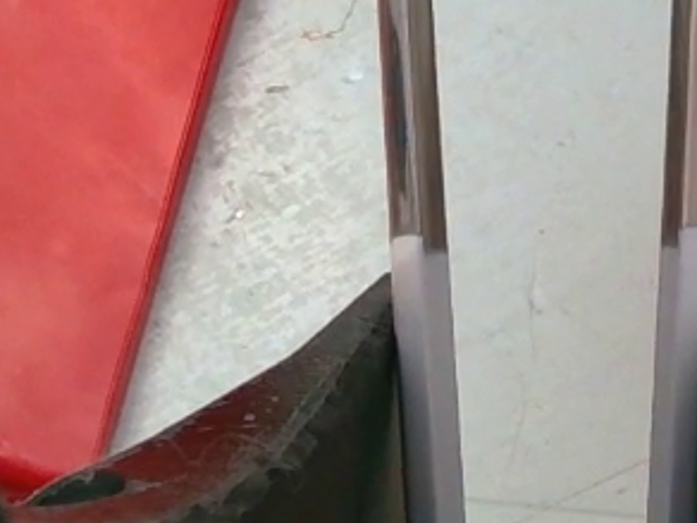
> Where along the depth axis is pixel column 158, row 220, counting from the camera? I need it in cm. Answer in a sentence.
The distance between the lens and pixel column 158, row 220 is 28.7cm.
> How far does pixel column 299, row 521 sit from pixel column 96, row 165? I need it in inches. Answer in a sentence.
A string stretched from pixel column 96, row 165 to pixel column 299, row 521 would measure 8.2in.
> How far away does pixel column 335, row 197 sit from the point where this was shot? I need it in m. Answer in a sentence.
The camera sees pixel column 335, row 197 at a depth of 0.276m.
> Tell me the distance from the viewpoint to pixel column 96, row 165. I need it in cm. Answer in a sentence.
Pixel column 96, row 165 is at a depth of 28.3cm.
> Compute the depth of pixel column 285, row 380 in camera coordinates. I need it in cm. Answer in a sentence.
Relative to the camera, pixel column 285, row 380 sits at a depth of 10.6cm.
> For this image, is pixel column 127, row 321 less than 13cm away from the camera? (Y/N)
N
